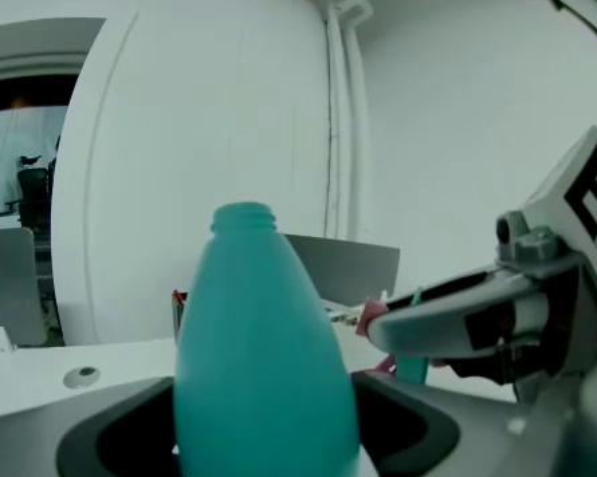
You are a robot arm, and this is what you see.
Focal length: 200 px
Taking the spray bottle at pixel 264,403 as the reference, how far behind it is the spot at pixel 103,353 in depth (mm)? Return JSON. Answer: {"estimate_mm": 180}
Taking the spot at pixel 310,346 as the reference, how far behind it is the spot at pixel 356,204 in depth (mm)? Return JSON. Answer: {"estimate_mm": 988}
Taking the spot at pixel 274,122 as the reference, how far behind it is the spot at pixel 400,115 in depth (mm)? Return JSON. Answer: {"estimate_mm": 187}
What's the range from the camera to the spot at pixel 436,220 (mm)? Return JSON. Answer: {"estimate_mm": 876}
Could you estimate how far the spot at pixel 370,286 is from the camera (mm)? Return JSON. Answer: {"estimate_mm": 782}
